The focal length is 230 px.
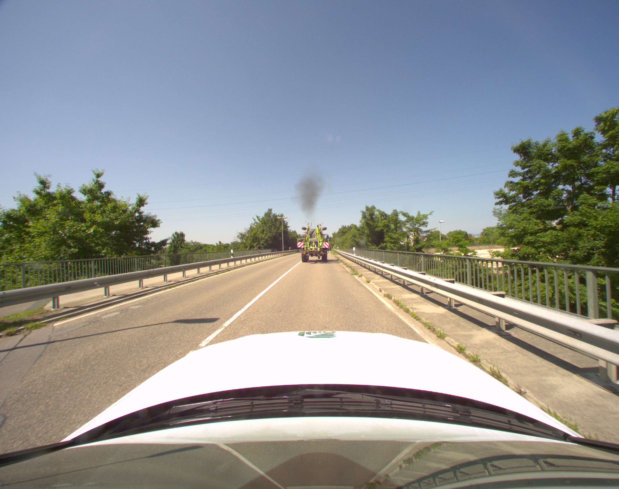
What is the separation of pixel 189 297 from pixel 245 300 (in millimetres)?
2042

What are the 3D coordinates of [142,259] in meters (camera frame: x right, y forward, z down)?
(-10.41, 14.09, 1.01)

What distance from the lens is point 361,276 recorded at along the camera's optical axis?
10.7 m

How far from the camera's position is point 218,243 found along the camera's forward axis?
185 ft

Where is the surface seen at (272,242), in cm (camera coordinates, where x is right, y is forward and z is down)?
(-930, 5190, -4)

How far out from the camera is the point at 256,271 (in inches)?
554

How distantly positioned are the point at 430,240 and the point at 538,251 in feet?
25.8

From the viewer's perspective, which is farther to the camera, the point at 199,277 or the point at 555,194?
the point at 555,194

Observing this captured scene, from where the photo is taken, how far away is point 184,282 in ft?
33.1

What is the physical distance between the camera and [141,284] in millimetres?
8435

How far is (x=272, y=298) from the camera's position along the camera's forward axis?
681 centimetres

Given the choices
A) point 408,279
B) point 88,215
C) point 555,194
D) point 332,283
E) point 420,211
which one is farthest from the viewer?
point 420,211

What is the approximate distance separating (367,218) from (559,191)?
48.8ft

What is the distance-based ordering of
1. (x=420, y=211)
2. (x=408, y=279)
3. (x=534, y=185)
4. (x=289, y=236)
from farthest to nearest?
(x=289, y=236) > (x=420, y=211) > (x=534, y=185) > (x=408, y=279)

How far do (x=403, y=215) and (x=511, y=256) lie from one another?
841 cm

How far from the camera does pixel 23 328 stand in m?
4.53

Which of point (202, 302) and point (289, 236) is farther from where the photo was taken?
point (289, 236)

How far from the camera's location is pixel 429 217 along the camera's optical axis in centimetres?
2277

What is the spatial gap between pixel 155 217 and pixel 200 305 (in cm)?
1438

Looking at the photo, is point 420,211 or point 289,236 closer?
point 420,211

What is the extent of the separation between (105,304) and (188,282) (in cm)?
358

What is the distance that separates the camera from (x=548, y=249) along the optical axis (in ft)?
48.2

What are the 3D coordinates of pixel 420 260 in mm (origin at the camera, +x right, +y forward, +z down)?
(3879, 8399, 627)
